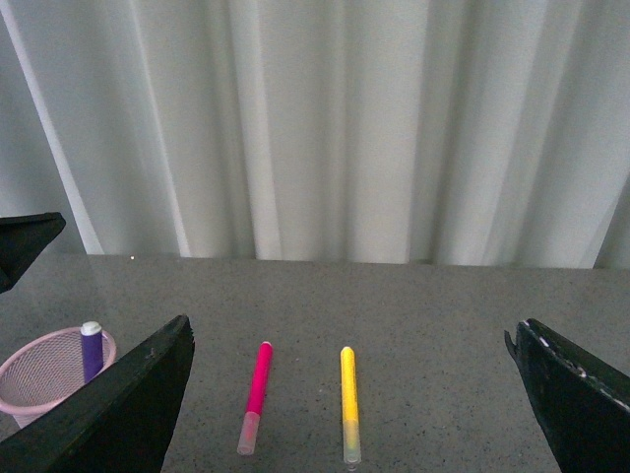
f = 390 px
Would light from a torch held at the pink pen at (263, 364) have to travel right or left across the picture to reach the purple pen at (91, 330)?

Left

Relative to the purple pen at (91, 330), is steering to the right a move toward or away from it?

Away from

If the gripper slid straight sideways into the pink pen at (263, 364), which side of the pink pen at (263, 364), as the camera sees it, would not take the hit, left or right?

Left

